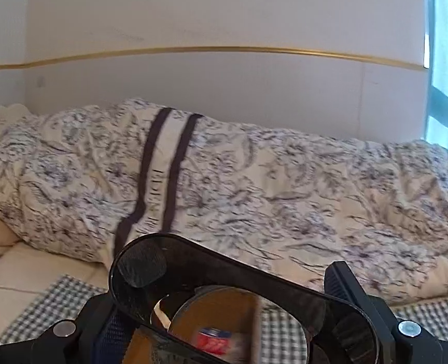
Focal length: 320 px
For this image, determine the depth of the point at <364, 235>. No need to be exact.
28 in
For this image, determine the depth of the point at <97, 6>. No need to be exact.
52 in
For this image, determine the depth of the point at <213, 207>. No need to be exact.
34 in
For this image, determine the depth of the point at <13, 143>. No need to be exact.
33 in
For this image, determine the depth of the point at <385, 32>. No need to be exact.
46 in
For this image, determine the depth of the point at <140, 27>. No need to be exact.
52 in
